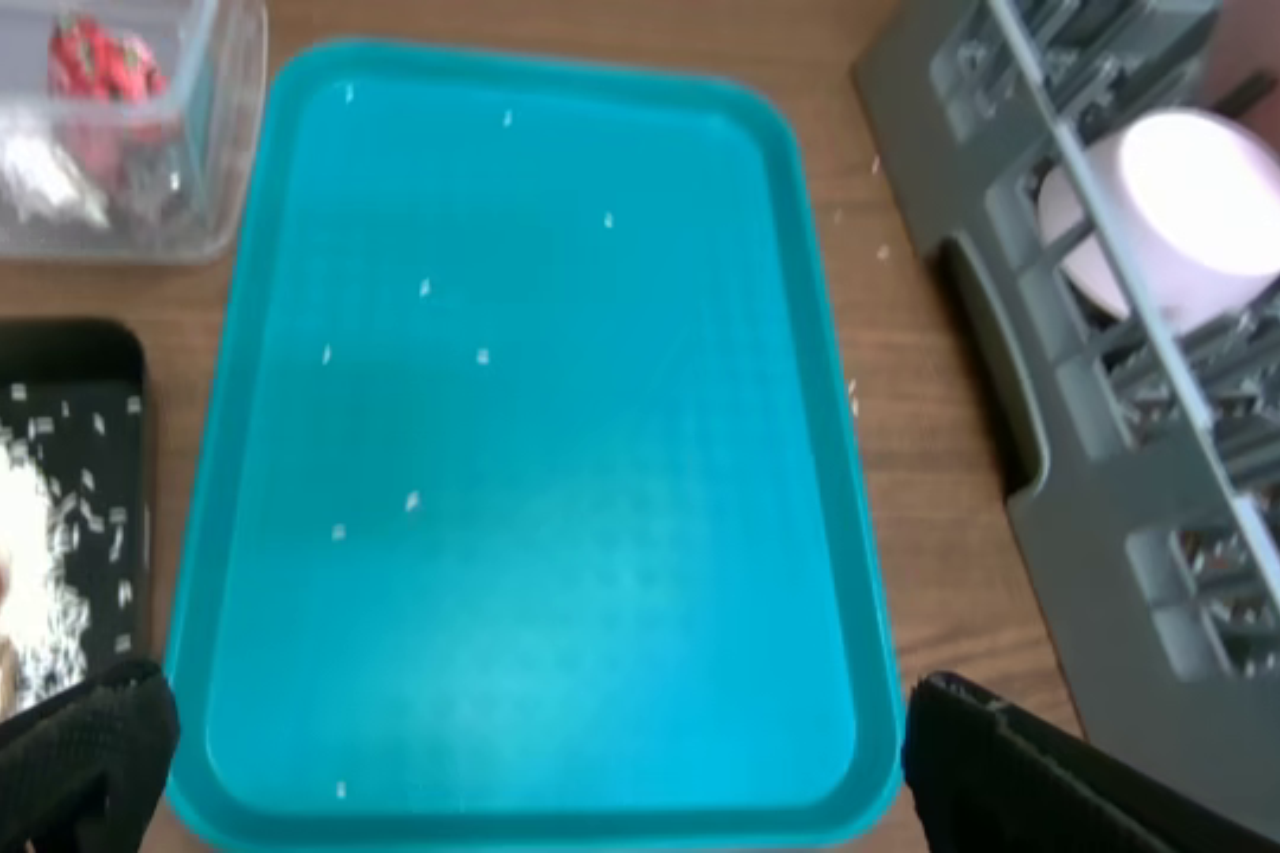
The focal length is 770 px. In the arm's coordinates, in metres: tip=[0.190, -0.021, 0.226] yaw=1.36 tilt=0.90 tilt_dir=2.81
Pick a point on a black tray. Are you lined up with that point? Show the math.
Black tray: pixel (74, 358)
Going straight down, the gripper lands at: (446, 756)
Error right in the picture ≈ -0.173 m
Error up in the picture ≈ 0.156 m
Picture right, in the arm's axes = (cos(yaw), sin(yaw)) = (cos(1.36), sin(1.36)) = (0.209, 0.978)
Picture up, in the arm's axes = (-sin(yaw), cos(yaw)) = (-0.978, 0.209)
Move = error right * picture right + error up * picture up = -0.173 * (0.209, 0.978) + 0.156 * (-0.978, 0.209) = (-0.189, -0.137) m
New position = tip + move = (0.190, -0.021) + (-0.189, -0.137) = (0.001, -0.158) m
Distance to move = sqrt((-0.189)^2 + (-0.137)^2) = 0.233 m
Lined up (within 0.02 m)? 0.233 >= 0.02, so no
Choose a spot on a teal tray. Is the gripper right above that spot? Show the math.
Teal tray: pixel (532, 624)
Going straight down, the gripper lands at: (446, 756)
Error right in the picture ≈ 0.034 m
Error up in the picture ≈ 0.053 m
Picture right, in the arm's axes = (cos(yaw), sin(yaw)) = (cos(1.36), sin(1.36)) = (0.209, 0.978)
Picture up, in the arm's axes = (-sin(yaw), cos(yaw)) = (-0.978, 0.209)
Move = error right * picture right + error up * picture up = 0.034 * (0.209, 0.978) + 0.053 * (-0.978, 0.209) = (-0.045, 0.044) m
New position = tip + move = (0.190, -0.021) + (-0.045, 0.044) = (0.145, 0.023) m
Distance to move = sqrt((-0.045)^2 + 0.044^2) = 0.063 m
Lined up (within 0.02 m)? 0.063 >= 0.02, so no
